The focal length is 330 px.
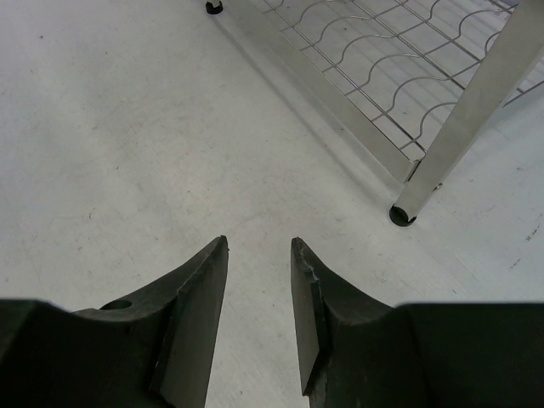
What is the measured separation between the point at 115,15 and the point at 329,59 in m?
0.317

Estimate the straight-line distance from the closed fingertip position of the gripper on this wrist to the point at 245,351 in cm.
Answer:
14.9

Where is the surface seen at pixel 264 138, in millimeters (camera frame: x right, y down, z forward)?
(-8, -76, 357)

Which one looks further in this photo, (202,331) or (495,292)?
(495,292)

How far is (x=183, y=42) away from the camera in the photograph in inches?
17.09

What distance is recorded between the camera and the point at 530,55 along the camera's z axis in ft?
0.489

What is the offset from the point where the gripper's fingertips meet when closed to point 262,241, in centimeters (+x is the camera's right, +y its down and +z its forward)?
(-0.3, 1.3, 15.4)

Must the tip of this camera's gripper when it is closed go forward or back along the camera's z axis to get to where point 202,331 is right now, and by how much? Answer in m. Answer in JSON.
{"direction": "back", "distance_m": 0.051}

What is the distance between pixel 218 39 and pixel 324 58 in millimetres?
144

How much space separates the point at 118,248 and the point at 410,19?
445 mm

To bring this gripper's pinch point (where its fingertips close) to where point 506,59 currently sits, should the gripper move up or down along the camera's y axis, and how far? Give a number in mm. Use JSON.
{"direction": "up", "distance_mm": 89}

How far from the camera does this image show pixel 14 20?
47.1cm

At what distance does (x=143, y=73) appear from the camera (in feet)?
1.351

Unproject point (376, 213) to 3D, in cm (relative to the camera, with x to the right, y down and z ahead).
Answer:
(9.8, 0.4, 31.1)

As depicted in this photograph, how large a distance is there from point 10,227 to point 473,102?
401 millimetres

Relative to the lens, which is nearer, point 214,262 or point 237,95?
point 214,262

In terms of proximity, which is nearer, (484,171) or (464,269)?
(464,269)

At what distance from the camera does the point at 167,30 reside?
44.8 cm

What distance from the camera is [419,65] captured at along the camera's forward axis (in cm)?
39.2

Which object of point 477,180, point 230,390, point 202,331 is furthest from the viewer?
point 477,180

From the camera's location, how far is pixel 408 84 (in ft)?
1.244

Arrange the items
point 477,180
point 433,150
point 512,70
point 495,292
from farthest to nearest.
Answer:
point 477,180 → point 495,292 → point 433,150 → point 512,70

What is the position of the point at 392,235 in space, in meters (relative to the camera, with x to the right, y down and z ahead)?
(0.108, 0.023, 0.301)

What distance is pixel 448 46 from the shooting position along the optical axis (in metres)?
0.400

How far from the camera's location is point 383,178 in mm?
327

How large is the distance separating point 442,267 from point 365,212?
8.0 cm

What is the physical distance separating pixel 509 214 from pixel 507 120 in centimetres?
11.6
